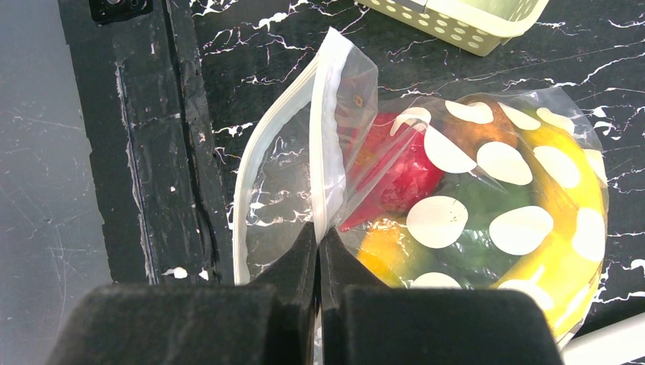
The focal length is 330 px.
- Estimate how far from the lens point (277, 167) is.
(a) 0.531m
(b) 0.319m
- (b) 0.319m
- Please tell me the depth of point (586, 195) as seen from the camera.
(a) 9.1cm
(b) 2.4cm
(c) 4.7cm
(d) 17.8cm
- (d) 17.8cm
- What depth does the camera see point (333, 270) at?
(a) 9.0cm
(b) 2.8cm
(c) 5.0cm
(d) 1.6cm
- (a) 9.0cm
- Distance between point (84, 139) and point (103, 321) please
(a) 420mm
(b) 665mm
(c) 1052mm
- (a) 420mm
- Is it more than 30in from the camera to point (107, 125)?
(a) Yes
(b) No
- (b) No
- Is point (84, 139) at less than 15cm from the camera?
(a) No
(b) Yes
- (a) No
